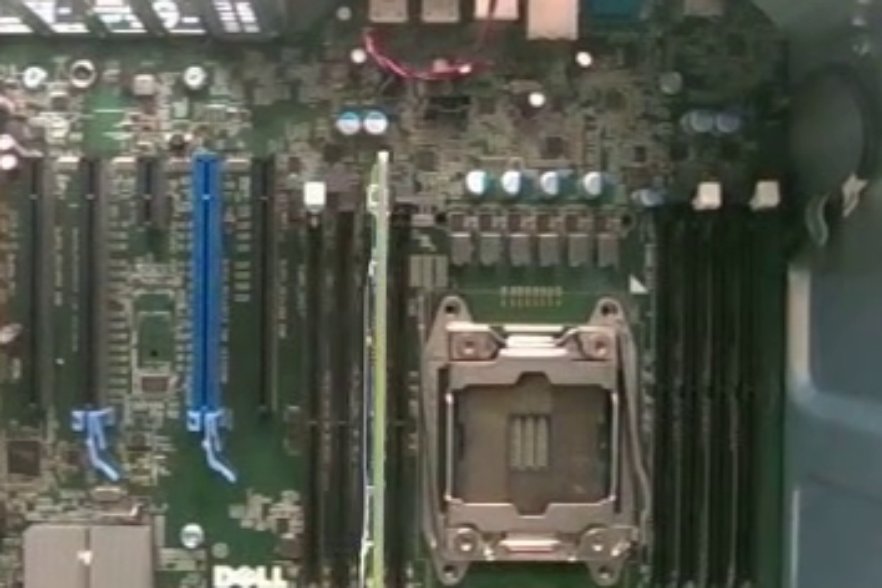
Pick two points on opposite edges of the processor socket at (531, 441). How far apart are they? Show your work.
True size ≈ 8.3 cm
Edge pixels: (531, 327), (531, 561)
Apparent size = 561 - 327 = 234 px
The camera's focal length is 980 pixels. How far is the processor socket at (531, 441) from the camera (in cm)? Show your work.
Depth = focal length * true size / apparent size = 980 * 8.3 / 234 = 34.8 cm
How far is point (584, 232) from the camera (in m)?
0.350
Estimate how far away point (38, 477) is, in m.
0.355
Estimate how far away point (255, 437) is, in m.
0.354
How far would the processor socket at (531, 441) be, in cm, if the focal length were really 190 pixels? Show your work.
Depth = focal length * true size / apparent size = 190 * 8.3 / 234 = 6.7 cm
